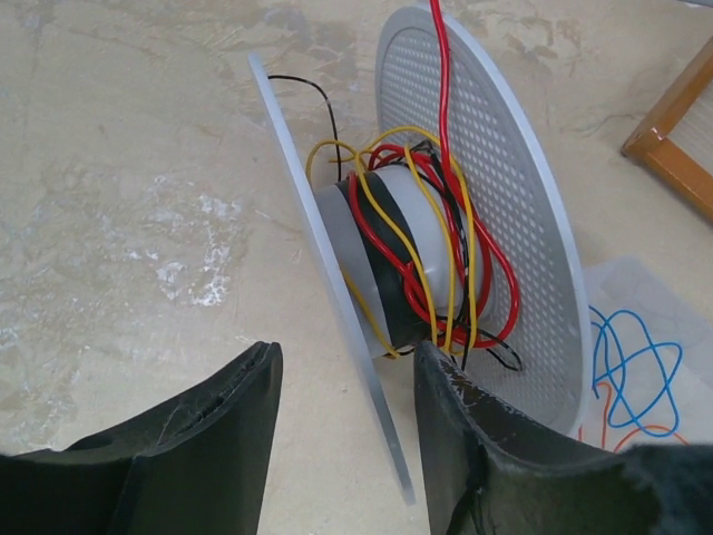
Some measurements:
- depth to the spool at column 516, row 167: 14.2 centimetres
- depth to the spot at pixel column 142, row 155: 32.9 centimetres
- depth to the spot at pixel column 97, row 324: 31.0 centimetres
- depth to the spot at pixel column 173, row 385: 30.7 centimetres
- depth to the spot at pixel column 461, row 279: 17.8 centimetres
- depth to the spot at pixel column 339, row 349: 31.4 centimetres
